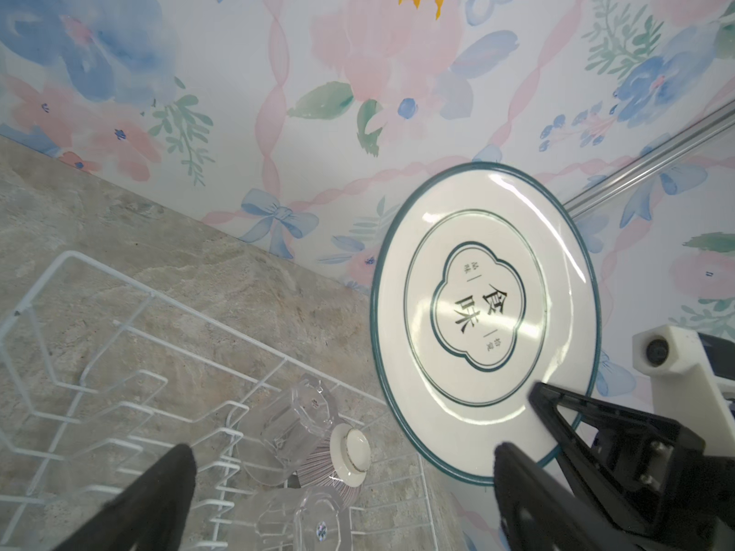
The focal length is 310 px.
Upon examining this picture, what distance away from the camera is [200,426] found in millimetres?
327

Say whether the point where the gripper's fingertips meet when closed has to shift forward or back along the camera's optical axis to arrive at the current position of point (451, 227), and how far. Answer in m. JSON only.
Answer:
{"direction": "forward", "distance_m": 0.100}

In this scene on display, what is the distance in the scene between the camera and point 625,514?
0.18m

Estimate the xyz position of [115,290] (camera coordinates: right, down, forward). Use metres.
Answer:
(-0.284, 0.016, 0.325)

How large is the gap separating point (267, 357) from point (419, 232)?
0.35 metres

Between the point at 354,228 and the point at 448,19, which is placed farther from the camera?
the point at 354,228

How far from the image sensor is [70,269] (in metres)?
0.30

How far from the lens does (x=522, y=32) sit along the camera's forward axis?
0.43 meters

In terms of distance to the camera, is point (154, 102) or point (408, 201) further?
point (154, 102)

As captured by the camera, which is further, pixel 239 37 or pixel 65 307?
pixel 239 37

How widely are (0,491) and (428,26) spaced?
0.57 metres

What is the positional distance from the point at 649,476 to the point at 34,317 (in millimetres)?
477

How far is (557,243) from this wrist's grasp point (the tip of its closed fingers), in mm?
206

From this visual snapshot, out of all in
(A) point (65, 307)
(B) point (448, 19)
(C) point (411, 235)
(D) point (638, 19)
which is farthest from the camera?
(D) point (638, 19)

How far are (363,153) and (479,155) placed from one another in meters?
0.22

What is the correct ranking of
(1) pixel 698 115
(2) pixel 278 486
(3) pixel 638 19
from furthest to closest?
1. (1) pixel 698 115
2. (3) pixel 638 19
3. (2) pixel 278 486

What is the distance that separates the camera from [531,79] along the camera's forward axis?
48.5 centimetres

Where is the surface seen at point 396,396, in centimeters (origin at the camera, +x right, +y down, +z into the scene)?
(1.4, 5.9, 16.1)

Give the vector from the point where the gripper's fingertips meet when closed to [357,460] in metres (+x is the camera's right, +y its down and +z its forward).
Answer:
(-0.007, 0.161, 0.283)

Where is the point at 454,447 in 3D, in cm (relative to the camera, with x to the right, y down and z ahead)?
(4.8, 9.1, 17.5)

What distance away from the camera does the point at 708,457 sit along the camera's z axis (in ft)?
0.63

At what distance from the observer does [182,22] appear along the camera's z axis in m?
0.31

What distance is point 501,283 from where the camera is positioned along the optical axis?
0.695ft

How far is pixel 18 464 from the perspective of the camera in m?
0.21

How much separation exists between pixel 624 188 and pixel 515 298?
27.15 inches

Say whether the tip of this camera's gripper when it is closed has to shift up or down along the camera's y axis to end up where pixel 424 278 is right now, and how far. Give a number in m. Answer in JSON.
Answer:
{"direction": "up", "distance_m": 0.051}

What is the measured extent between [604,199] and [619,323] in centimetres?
25.6
